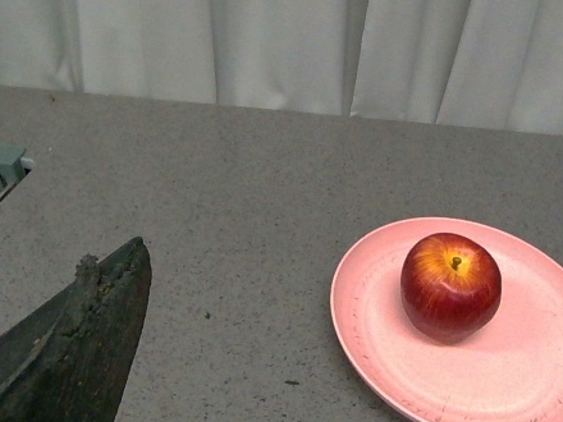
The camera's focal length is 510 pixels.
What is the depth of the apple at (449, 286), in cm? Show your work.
Actual size ≈ 7.8 cm
Edges: (420, 242), (477, 328)
Size in pixels = √((477 − 420)² + (328 − 242)²) = 103 px
Depth = focal length × actual size / size in pixels = 510 × 7.8 / 103 = 38.6 cm
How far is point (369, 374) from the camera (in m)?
0.378
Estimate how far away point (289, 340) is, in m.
0.418
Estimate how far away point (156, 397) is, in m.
0.371
